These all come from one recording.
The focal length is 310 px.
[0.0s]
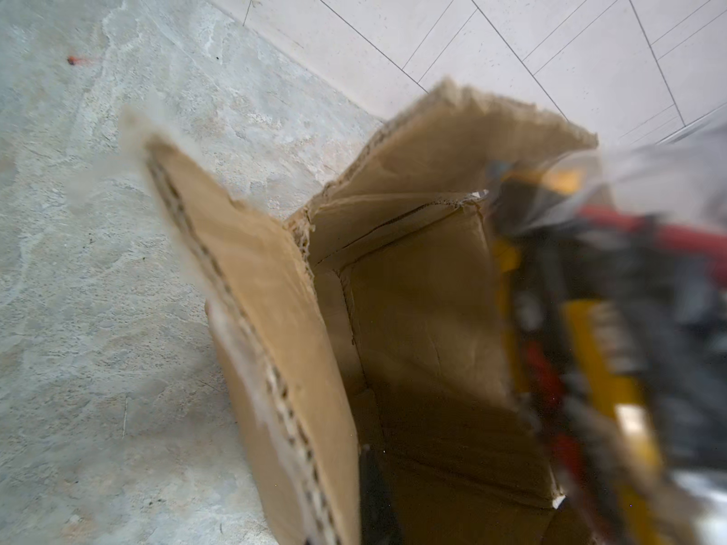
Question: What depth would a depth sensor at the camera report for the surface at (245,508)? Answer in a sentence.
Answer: It's 0.210 m away.

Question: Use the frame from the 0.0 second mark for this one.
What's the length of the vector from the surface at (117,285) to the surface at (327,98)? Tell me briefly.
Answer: roughly 0.396 m

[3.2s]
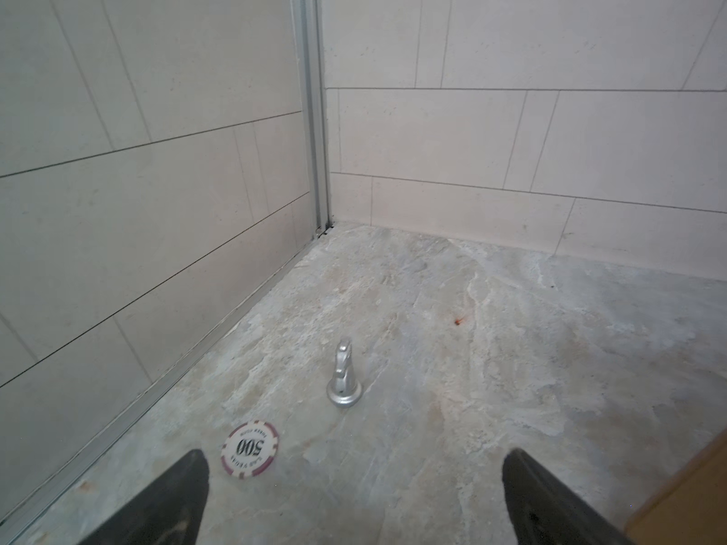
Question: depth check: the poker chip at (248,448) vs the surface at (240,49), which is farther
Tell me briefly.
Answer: The surface at (240,49), by depth.

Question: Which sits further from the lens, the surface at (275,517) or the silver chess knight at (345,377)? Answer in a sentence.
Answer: That's the silver chess knight at (345,377).

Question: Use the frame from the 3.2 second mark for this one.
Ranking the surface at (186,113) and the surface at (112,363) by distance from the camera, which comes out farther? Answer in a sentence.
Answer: The farther one is the surface at (186,113).

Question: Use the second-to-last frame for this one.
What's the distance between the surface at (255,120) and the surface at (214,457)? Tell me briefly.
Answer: 0.338 m

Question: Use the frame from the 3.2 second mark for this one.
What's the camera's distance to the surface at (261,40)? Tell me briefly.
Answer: About 0.402 m from the camera.

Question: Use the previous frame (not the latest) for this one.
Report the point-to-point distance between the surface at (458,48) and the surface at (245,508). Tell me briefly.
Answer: About 0.628 m.

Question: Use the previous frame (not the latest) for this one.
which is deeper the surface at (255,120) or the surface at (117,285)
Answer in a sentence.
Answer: The surface at (255,120) is the farther one.

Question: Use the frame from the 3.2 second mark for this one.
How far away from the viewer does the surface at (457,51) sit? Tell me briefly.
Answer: About 0.427 m from the camera.

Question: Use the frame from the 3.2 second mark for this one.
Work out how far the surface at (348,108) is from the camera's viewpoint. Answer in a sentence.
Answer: The depth is 0.508 m.

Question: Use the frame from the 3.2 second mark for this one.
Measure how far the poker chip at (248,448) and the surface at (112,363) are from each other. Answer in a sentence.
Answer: That's roughly 0.173 m.

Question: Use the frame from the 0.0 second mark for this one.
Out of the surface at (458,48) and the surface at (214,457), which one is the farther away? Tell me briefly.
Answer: the surface at (458,48)

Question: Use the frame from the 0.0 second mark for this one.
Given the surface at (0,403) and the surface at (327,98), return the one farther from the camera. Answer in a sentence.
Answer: It would be the surface at (327,98).

